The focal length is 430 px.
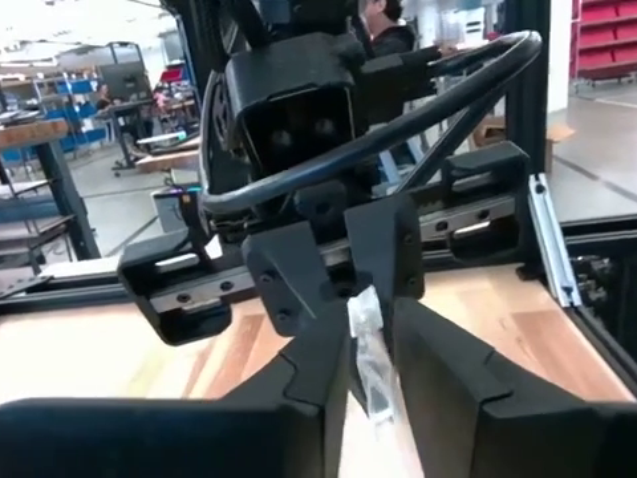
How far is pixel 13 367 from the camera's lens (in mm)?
501

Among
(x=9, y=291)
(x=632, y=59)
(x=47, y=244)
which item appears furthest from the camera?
(x=632, y=59)

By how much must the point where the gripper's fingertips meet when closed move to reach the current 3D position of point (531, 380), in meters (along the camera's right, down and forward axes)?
(0.018, 0.001, -0.046)

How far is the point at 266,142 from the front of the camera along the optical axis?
0.560 ft

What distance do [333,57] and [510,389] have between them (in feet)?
0.489

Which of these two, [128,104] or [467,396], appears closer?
[467,396]

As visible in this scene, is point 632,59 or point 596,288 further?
point 632,59

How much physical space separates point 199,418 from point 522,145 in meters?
0.524

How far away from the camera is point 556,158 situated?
3.704 metres

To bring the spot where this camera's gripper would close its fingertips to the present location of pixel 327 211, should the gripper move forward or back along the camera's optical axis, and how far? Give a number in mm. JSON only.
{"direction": "forward", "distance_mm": 68}

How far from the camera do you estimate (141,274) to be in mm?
190

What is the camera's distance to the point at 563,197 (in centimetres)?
286.4

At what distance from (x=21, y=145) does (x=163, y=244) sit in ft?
5.490

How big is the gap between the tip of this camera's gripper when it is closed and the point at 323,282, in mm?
58

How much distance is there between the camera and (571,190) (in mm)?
2941

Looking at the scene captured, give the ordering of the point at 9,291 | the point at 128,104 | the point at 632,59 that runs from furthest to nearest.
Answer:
the point at 632,59 → the point at 128,104 → the point at 9,291

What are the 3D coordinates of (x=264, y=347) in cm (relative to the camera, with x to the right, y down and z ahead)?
(-5.7, 11.5, 45.9)

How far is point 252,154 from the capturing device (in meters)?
0.174

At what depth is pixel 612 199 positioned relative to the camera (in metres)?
2.682

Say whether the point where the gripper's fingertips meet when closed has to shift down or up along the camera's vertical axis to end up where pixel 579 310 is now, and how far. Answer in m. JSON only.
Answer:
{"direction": "down", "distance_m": 0.052}

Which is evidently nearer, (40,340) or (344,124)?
(344,124)

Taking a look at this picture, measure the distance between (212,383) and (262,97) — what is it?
32.8 centimetres

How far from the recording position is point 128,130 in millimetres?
4814

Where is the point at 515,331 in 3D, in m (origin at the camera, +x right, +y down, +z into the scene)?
(0.193, 0.090, 0.412)

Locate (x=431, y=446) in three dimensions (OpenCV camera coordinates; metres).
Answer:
(0.021, 0.039, 0.079)

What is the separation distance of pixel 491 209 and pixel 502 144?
1.19 inches

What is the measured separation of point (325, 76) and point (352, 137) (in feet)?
0.088
